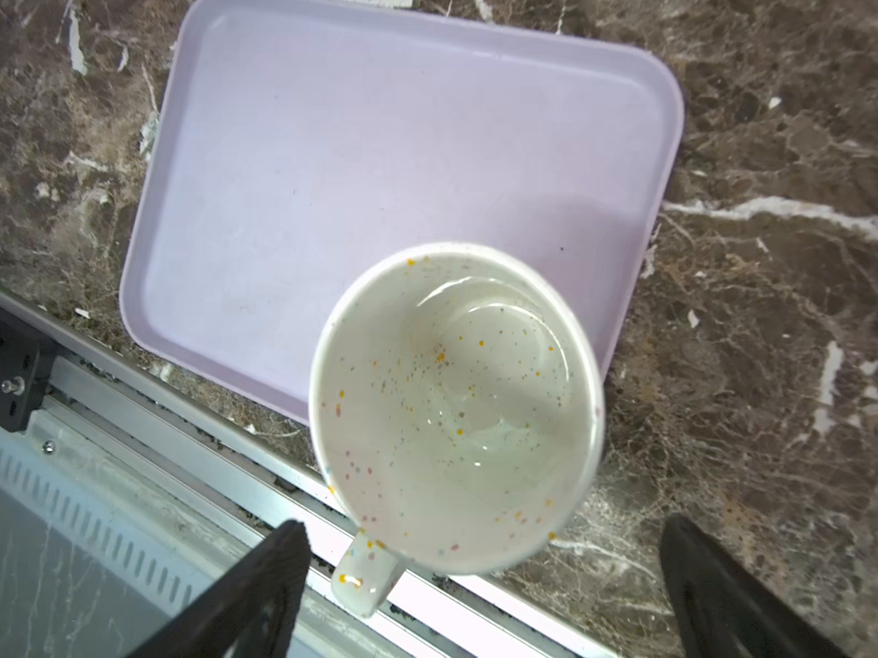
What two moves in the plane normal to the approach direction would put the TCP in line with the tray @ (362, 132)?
left: 3 inches, up: 3 inches

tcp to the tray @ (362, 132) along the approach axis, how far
7 inches

